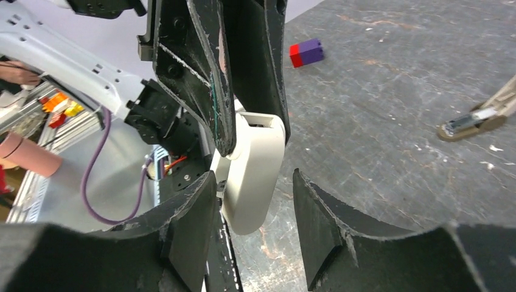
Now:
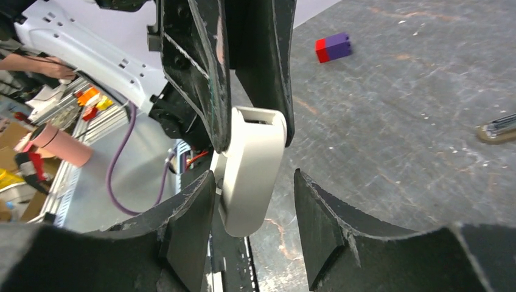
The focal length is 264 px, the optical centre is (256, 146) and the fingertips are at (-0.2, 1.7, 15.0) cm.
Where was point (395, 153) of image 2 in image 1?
[367, 152]
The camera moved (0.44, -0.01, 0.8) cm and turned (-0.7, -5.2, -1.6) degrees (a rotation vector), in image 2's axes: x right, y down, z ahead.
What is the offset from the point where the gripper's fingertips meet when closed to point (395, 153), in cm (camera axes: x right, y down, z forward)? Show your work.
Match in image 1: (367, 152)
Lens distortion: small
Corrected for the turn = (367, 152) rotated by (0.7, 5.2, 1.6) degrees = (396, 153)
Disparity in x = 396 - 395 = 1 px, too small to triangulate
Depth ≈ 34.5 cm
Right of the camera = (x - centre x) · depth / focal length = (395 - 256) · 34.5 / 264 = 18.2 cm
Down from the camera = (y - centre y) · depth / focal length = (153 - 146) · 34.5 / 264 = 0.9 cm
Offset = (right, down, depth) - fingertips = (18.2, 0.9, 34.5) - (-0.2, 1.7, 15.0) = (18.4, -0.8, 19.5) cm
If I closed now, would that point be between the fingertips? no
